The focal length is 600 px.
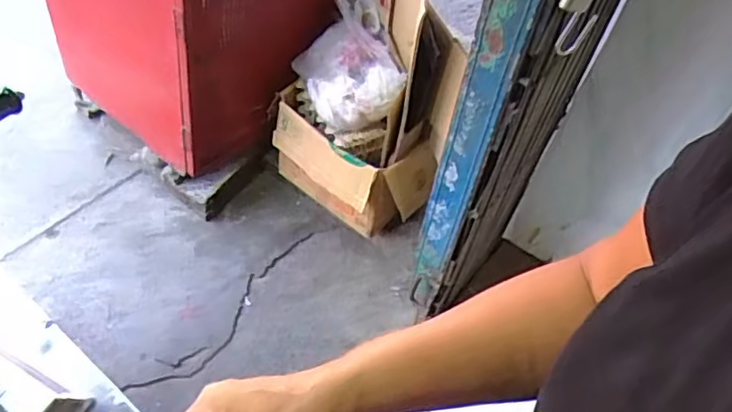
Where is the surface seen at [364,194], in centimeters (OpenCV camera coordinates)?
(-0.6, -2.9, 147.0)

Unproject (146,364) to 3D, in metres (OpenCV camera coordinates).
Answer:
(-0.530, 0.379, 1.421)

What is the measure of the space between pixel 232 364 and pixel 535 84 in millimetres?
991

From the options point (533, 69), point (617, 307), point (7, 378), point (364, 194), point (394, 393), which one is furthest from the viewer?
point (364, 194)

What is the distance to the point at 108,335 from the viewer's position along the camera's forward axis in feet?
4.83

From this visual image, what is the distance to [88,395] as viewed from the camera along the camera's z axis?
67.6 centimetres

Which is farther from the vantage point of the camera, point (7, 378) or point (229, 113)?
point (229, 113)

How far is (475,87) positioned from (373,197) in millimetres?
520

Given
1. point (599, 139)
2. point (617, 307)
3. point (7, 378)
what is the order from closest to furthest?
point (617, 307) → point (7, 378) → point (599, 139)

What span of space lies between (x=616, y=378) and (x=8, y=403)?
2.139 ft

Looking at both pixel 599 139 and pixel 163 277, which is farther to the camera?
pixel 163 277

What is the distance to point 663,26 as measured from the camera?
3.706ft

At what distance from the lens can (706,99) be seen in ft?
3.97

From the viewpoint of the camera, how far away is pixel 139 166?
1.73 meters

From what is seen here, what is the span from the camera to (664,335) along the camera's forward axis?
258 millimetres

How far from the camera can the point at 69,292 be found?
5.025ft

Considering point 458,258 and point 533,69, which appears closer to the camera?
point 533,69

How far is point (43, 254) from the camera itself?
5.206ft

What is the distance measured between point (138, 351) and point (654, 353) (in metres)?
1.40

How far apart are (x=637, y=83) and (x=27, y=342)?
3.793 feet

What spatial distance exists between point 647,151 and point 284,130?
0.85 meters

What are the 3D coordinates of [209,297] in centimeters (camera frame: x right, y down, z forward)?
(-41.4, 24.0, 156.0)

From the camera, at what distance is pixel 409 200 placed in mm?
1551
